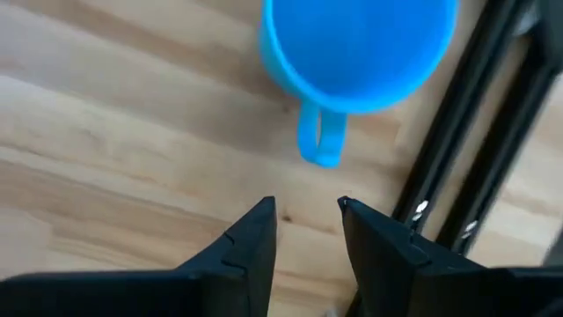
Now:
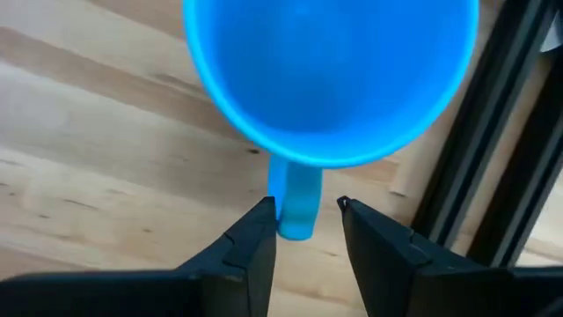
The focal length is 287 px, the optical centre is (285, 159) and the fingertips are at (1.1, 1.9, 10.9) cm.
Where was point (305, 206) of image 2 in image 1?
[332, 144]
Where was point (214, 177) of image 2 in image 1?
[253, 131]
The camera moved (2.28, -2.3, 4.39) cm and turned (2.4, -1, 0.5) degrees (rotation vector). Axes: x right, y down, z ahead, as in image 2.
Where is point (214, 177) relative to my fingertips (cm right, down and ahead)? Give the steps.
In image 1: (253, 131)
Lens distortion: small
Corrected for the turn = (253, 131) rotated by (-2.4, 1, -0.5) degrees = (258, 143)
Shift in x = 258 − 214 = 44 px
Pixels from centre = 258 − 285 = -27 px
Depth = (focal length × move right − pixels from centre × move ahead) / shift = (287 × 2.28 − (-27) × 4.39) / 44 = (654.36 − (-118.53)) / 44 = 772.89 / 44 = 17.6 cm
Right of the camera = (x − centre x) × depth / focal length = (214 − 285) × 17.6 / 287 = -4.4 cm
Down from the camera = (y − centre y) × depth / focal length = (177 − 159) × 17.6 / 287 = 1.1 cm
Offset = (right, down, depth) − fingertips = (-4.4, 1.1, 17.6) − (1.1, 1.9, 10.9) = (-5.5, -0.8, 6.7) cm
If I closed now, would that point be between the fingertips? no
